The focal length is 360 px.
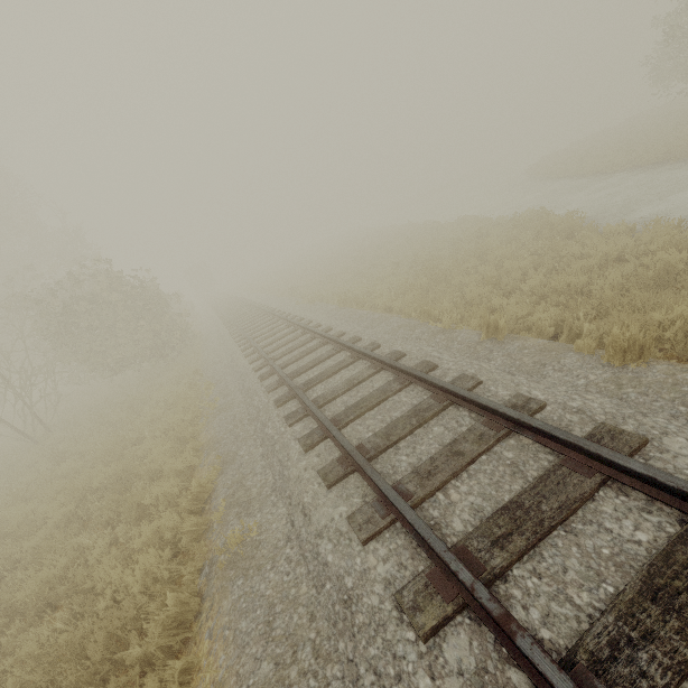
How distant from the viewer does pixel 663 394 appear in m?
3.64

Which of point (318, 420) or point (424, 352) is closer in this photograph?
point (318, 420)

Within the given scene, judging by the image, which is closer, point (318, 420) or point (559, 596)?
point (559, 596)

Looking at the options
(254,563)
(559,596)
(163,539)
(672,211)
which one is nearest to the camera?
(559,596)

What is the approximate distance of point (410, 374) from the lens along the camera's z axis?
18.6 feet

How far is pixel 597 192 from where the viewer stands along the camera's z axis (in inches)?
602

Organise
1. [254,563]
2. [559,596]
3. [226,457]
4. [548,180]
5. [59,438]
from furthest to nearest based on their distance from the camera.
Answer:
[548,180] > [59,438] > [226,457] > [254,563] > [559,596]

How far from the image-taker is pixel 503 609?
2230 millimetres

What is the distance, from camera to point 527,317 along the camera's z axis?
7.05m

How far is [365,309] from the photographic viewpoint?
11.9m

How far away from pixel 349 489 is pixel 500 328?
3769 mm

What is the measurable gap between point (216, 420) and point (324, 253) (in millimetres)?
33043

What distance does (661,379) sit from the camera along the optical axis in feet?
12.6

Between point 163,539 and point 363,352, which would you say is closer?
point 163,539

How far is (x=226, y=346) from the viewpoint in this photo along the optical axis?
14.7m

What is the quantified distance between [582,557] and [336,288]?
14736 millimetres

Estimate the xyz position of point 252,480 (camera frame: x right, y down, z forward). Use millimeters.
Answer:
(-1371, 2045, 5400)

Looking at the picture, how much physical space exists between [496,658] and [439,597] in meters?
0.48

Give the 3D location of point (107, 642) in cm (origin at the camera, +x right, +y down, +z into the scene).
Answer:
(-261, 329, 398)

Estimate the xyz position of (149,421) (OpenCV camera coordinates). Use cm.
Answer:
(-604, 242, 1122)

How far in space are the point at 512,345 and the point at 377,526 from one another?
148 inches

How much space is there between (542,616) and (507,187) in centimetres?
3353

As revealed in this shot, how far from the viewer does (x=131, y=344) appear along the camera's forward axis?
53.6 feet
